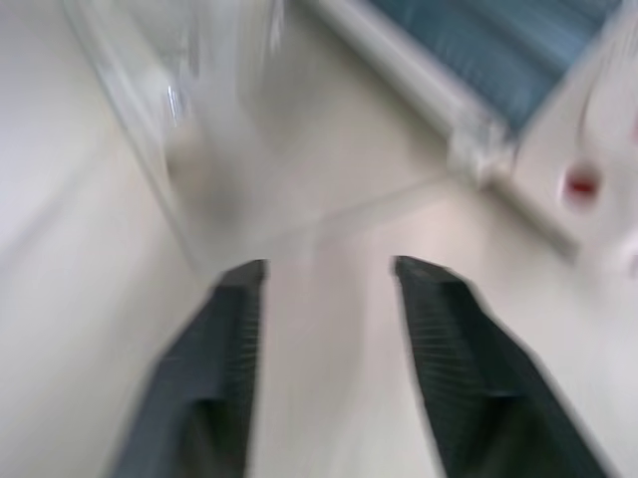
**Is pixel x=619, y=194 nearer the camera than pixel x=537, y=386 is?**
no

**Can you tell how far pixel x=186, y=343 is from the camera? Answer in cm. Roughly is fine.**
7 cm

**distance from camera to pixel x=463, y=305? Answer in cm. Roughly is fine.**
7 cm

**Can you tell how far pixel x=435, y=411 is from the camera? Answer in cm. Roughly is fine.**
7 cm

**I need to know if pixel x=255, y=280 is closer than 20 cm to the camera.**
yes

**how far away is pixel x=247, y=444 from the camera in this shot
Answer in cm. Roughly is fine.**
7 cm

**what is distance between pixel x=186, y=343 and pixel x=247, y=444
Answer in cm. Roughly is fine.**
2 cm

